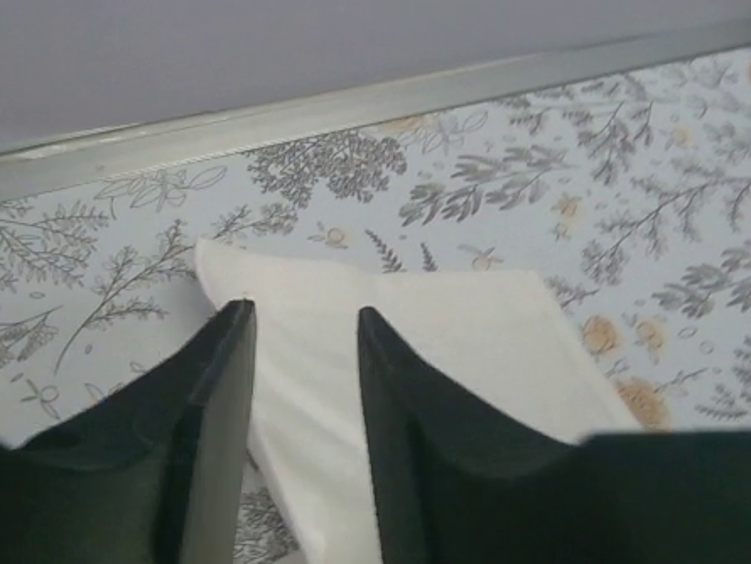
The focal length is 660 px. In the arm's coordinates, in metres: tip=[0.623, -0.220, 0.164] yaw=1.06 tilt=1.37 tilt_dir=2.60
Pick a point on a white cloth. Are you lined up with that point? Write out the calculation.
White cloth: pixel (495, 330)
Spot straight below the gripper: (246, 442)
Gap right in the image ≈ 0.114 m
Gap up in the image ≈ 0.056 m
Image right, in the arm's axes = (cos(yaw), sin(yaw)) = (cos(1.06), sin(1.06)) = (0.489, 0.872)
Image up, in the arm's axes = (-sin(yaw), cos(yaw)) = (-0.872, 0.489)
Move = gap right * image right + gap up * image up = 0.114 * (0.489, 0.872) + 0.056 * (-0.872, 0.489) = (0.007, 0.127) m
Target = tip + move = (0.623, -0.220) + (0.007, 0.127) = (0.630, -0.093) m
Distance to move = sqrt(0.007^2 + 0.127^2) = 0.127 m
Lined up (within 0.02 m)? 0.127 >= 0.02, so no
